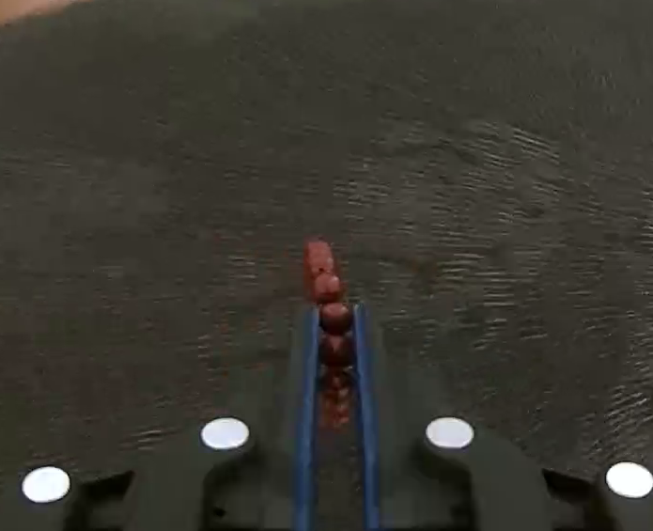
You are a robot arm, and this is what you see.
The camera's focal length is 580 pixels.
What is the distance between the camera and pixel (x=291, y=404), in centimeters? About 8.6 centimeters.
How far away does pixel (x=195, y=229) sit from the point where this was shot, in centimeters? About 22.5 centimeters.
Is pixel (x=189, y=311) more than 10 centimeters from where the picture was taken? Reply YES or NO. YES.
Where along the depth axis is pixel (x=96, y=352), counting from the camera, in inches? About 8.2 inches.
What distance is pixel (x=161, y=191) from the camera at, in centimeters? About 23.4 centimeters.
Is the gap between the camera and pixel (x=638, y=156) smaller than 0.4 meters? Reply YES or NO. YES.
